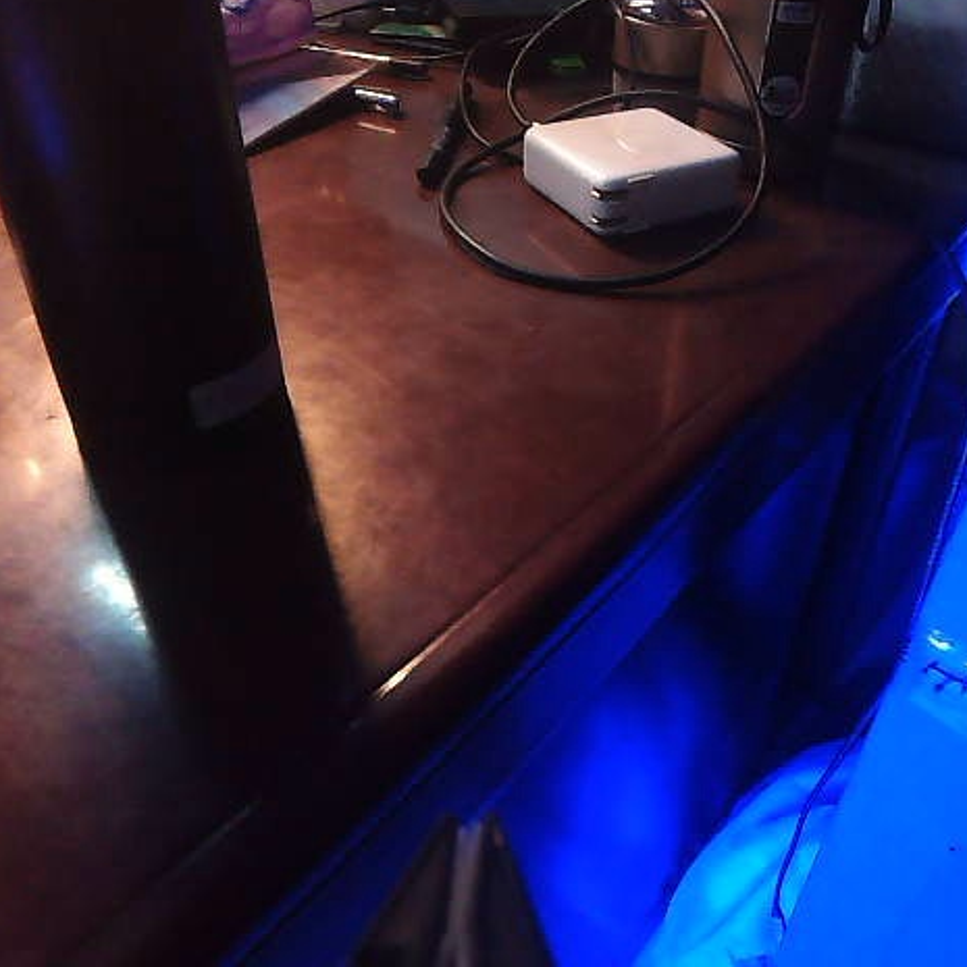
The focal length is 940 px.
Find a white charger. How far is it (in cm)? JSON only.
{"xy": [624, 171], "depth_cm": 41.6}
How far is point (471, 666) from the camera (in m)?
0.233
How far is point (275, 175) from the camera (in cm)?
47.1
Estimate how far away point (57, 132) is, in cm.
22.0
